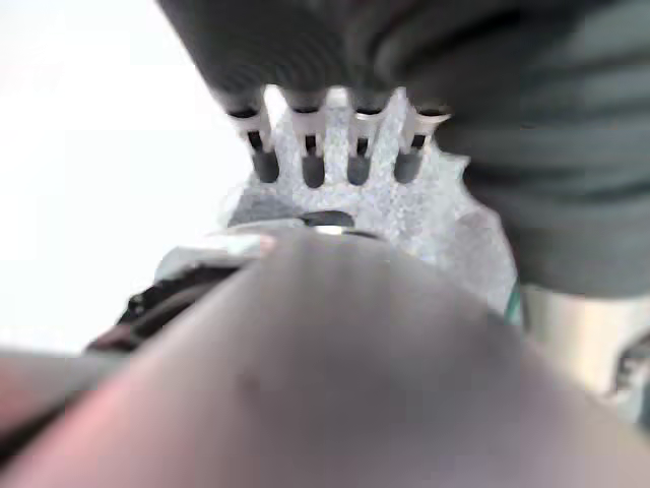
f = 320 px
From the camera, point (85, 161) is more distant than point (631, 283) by 0.53 m.
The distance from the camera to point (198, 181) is 0.65 m.
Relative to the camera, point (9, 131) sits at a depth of 0.62 m.
